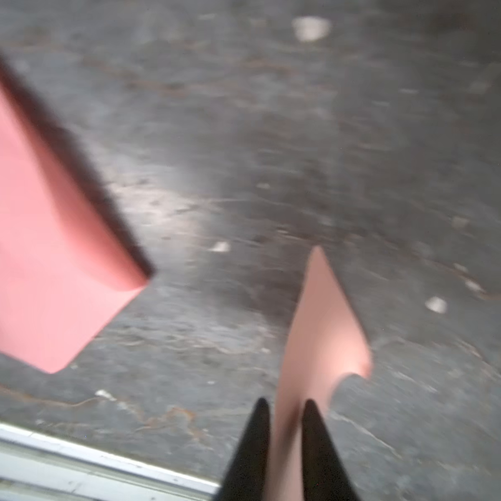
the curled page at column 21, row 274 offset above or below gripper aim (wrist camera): 38 mm up
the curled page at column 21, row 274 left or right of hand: left
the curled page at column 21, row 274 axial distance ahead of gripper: 20 mm
